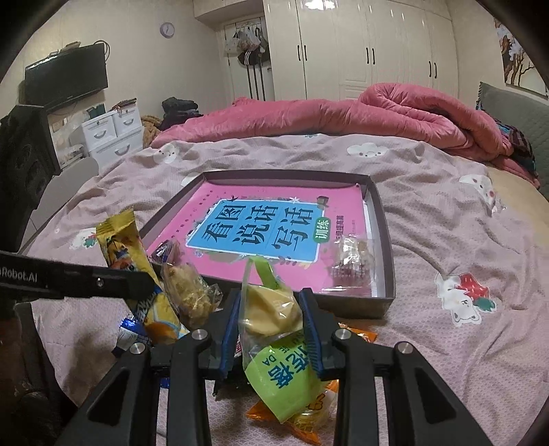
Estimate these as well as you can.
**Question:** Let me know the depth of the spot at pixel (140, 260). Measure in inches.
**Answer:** Somewhere near 4.9 in.

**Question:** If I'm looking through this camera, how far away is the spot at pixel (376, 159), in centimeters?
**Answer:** Looks like 37.1 cm.

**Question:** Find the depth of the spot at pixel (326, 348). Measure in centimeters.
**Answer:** The camera is 7.3 cm from the spot at pixel (326, 348).

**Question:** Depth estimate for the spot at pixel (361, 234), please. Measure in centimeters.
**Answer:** Maybe 23.9 cm.

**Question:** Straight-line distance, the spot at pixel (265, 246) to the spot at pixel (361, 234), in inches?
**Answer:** Around 4.6 in, point to point.

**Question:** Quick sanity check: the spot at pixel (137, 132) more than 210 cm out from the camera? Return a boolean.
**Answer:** false

